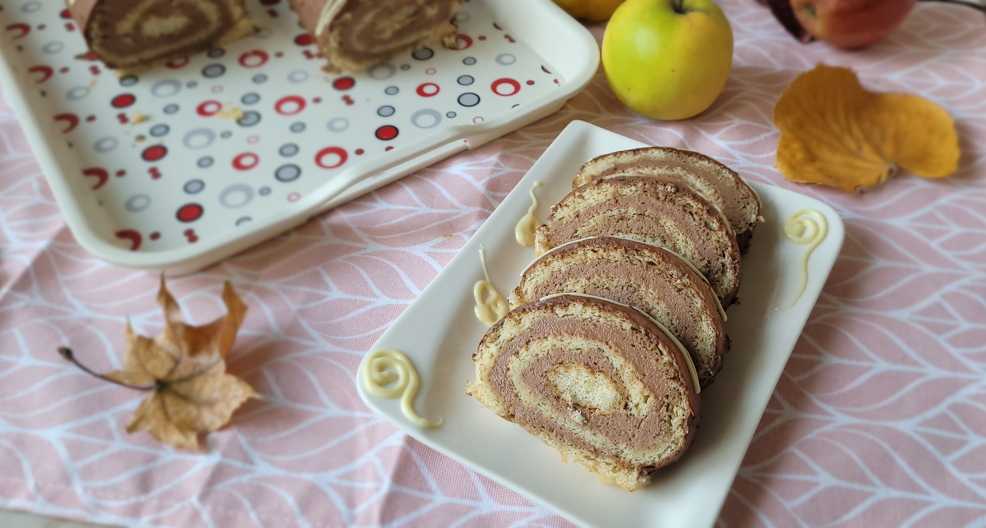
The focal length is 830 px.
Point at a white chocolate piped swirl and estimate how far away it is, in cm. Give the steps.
Location: (805, 236)
Endpoints: (796, 303), (807, 208)
Size in the image = √((807 - 796)² + (303 - 208)²) = 96 px
Actual size ≈ 4.8 cm
Depth = focal length · actual size / size in the image = 830 · 4.8 / 96 = 41.5 cm
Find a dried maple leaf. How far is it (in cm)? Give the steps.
Location: (183, 374)
Endpoints: (156, 437), (227, 281)
Size in the image = √((227 - 156)² + (437 - 281)²) = 171 px
Actual size ≈ 8.0 cm
Depth = focal length · actual size / size in the image = 830 · 8.0 / 171 = 38.8 cm
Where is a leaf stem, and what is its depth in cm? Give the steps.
Location: (87, 370)
Endpoints: (58, 352), (151, 390)
Size in the image = √((151 - 58)² + (390 - 352)²) = 100 px
Actual size ≈ 4.6 cm
Depth = focal length · actual size / size in the image = 830 · 4.6 / 100 = 38.2 cm
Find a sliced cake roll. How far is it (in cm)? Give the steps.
Location: (591, 384)
Endpoints: (486, 332), (693, 435)
Size in the image = √((693 - 486)² + (435 - 332)²) = 231 px
Actual size ≈ 9.6 cm
Depth = focal length · actual size / size in the image = 830 · 9.6 / 231 = 34.5 cm
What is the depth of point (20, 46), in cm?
56.4
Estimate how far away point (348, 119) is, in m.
0.53
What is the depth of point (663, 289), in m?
0.36
